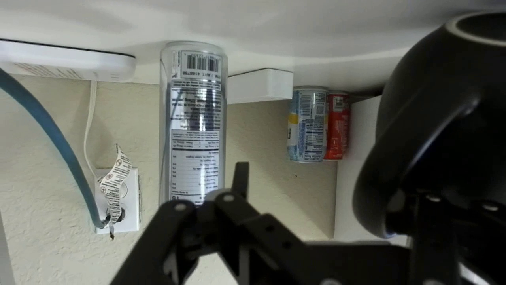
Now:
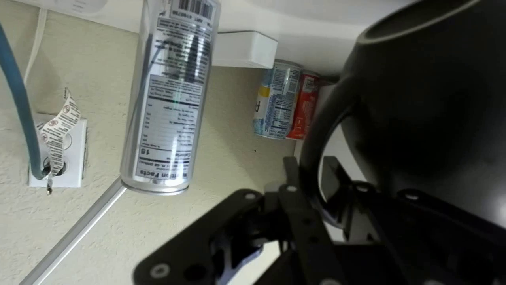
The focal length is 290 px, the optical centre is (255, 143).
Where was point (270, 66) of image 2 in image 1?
[290, 97]
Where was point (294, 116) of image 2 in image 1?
[328, 137]
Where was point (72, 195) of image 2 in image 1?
[132, 238]
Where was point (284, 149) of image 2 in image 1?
[326, 170]
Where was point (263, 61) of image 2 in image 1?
[282, 94]
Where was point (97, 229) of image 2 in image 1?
hidden
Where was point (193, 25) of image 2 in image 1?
[202, 80]
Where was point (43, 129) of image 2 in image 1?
[102, 182]
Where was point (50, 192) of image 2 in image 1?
[112, 238]
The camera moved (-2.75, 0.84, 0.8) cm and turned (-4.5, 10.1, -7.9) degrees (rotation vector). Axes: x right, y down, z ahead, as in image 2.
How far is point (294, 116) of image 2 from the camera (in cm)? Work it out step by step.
Match in image 1: (328, 137)
Lens distortion: small
Corrected for the turn = (328, 137) rotated by (4.5, -10.1, 7.9) degrees = (277, 121)
Shift in x = 277 - 294 = -17 px
Pixels from centre = 277 - 255 = 22 px
Depth = (focal length × move right - pixels from centre × move ahead) / shift = (290 × (-2.75) - 22 × 0.8) / (-17) = (-797.5 - 17.6) / (-17) = -815.1 / (-17) = 47.9 cm
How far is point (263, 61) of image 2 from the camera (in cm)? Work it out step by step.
Match in image 1: (282, 94)
Lens distortion: small
Corrected for the turn = (282, 94) rotated by (4.5, -10.1, 7.9) degrees = (239, 71)
Shift in x = 239 - 263 = -24 px
Pixels from centre = 239 - 255 = -16 px
Depth = (focal length × move right - pixels from centre × move ahead) / shift = (290 × (-2.75) - (-16) × 0.8) / (-24) = (-797.5 - (-12.8)) / (-24) = -784.7 / (-24) = 32.7 cm
